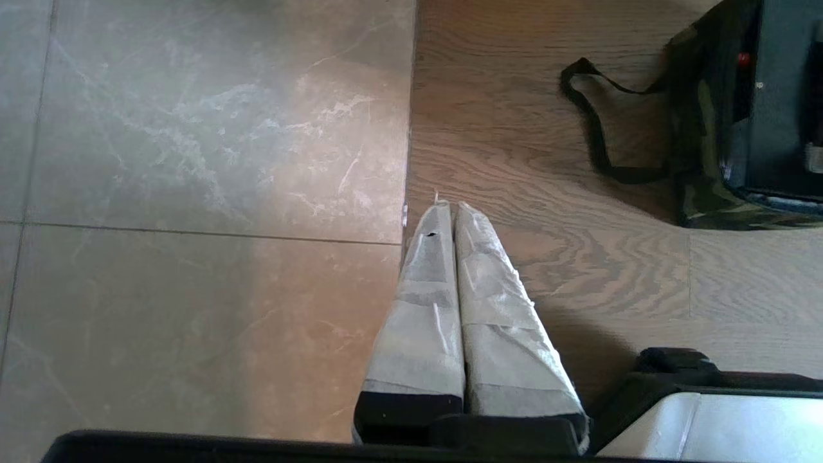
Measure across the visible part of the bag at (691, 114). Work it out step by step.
Actual span ≈ 28.5 cm
Edges: (691, 24), (691, 227)
Span in the image = 227 - 24 = 203 px
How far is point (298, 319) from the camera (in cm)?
58.5
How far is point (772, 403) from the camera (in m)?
0.40
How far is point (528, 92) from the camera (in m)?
0.62
